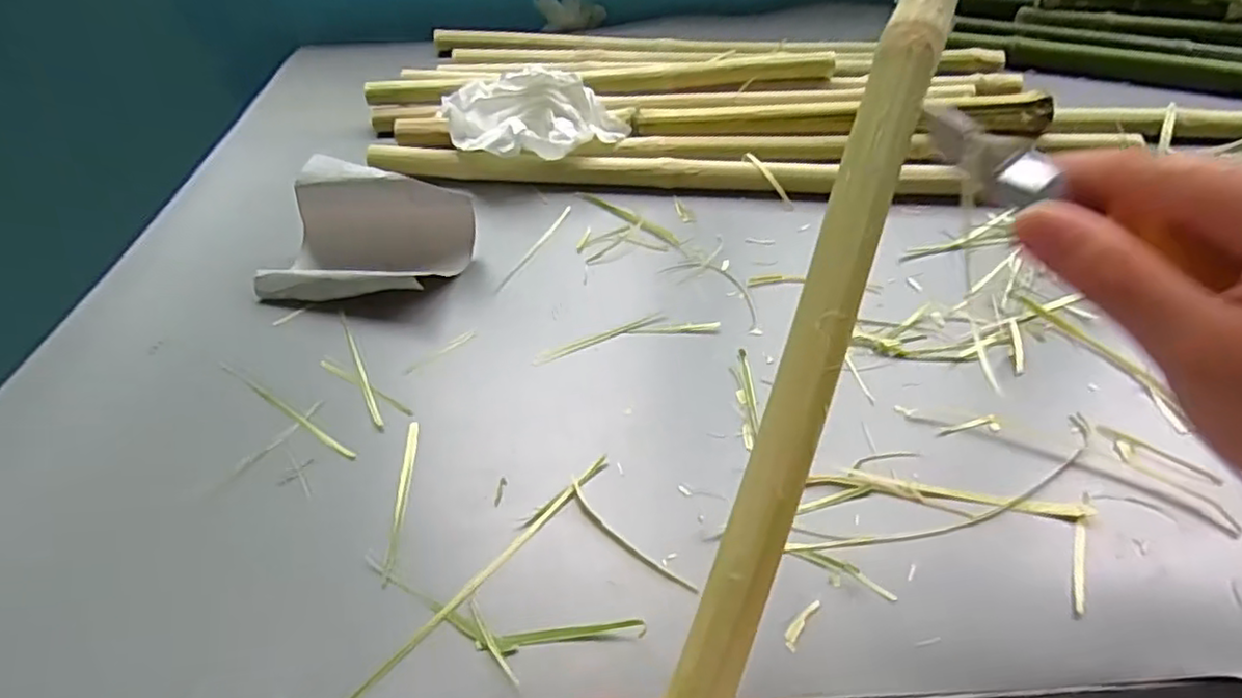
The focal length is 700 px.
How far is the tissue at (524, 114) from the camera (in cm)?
50.6
